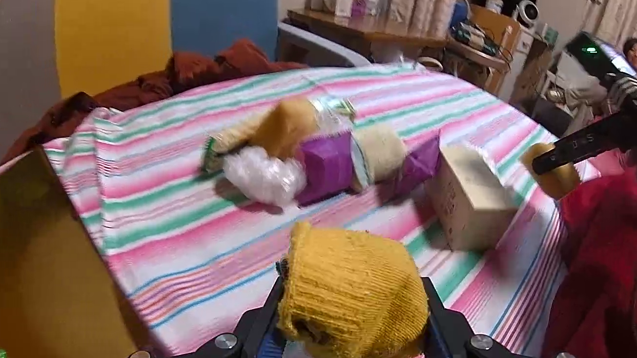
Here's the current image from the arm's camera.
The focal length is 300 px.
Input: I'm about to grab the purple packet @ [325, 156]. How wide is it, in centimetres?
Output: The purple packet @ [325, 156]: about 4.3 centimetres.
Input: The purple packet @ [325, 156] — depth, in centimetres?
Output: The camera is 24.9 centimetres from the purple packet @ [325, 156].
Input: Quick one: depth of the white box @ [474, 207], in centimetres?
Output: The white box @ [474, 207] sits about 22.5 centimetres away.
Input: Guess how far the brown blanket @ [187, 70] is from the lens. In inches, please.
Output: Close to 22.1 inches.
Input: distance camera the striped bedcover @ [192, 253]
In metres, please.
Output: Close to 0.203 metres.
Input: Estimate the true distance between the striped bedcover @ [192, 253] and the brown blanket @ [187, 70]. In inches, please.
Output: Estimated: 22.0 inches.
